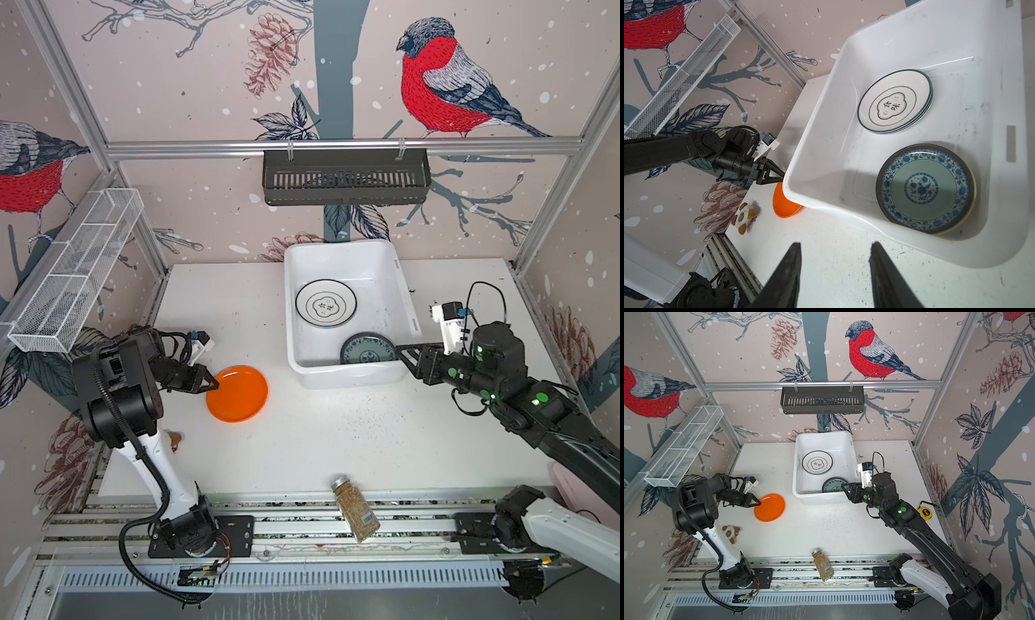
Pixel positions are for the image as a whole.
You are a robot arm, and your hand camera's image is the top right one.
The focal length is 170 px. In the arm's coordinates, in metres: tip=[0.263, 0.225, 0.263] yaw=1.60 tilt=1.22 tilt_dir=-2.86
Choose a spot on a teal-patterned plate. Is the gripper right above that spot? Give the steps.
Teal-patterned plate: at (925, 189)
Going straight down, the gripper lands at: (929, 280)
Offset right in the picture ≈ 0.037 m, after correcting for the viewing angle (in raw pixels, the point is left of the landing spot)
Offset up in the picture ≈ 0.120 m
Picture right, in the arm's axes = (cos(yaw), sin(yaw)) = (cos(1.60), sin(1.60)) = (-0.029, 1.000)
Picture up, in the arm's axes = (-sin(yaw), cos(yaw)) = (-1.000, -0.029)
Move = offset right × picture right + offset up × picture up = 0.037 × (-0.029, 1.000) + 0.120 × (-1.000, -0.029) = (-0.121, 0.034) m
Target = tip + move = (0.263, 0.225) + (-0.121, 0.034) = (0.142, 0.259) m
Length of the move = √((-0.121)² + 0.034²) = 0.126 m
Lined up (within 0.02 m)? 0.126 ≥ 0.02, so no
